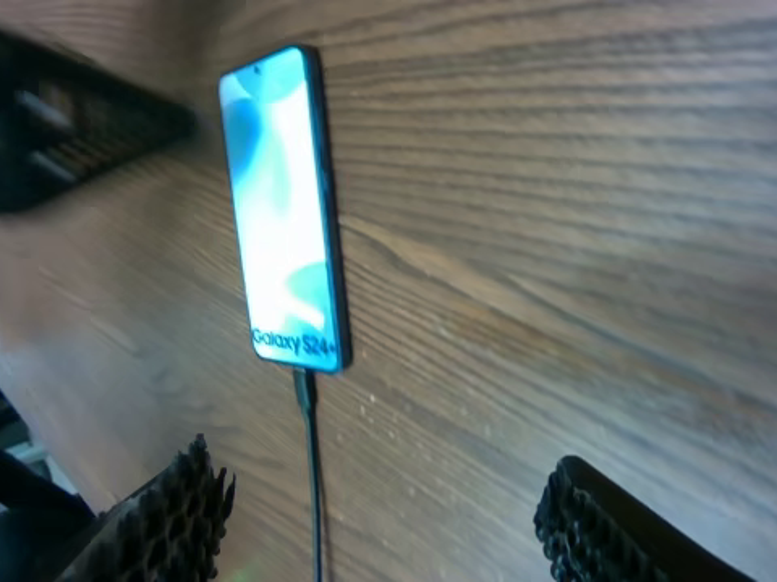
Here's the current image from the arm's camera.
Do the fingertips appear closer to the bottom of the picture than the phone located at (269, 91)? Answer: yes
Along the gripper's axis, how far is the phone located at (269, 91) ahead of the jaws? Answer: 19.9 cm
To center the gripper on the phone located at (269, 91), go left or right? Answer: left
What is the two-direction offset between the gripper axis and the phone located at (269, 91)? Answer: 6.3 cm to the left, 5.3 cm up
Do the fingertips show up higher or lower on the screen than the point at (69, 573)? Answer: higher
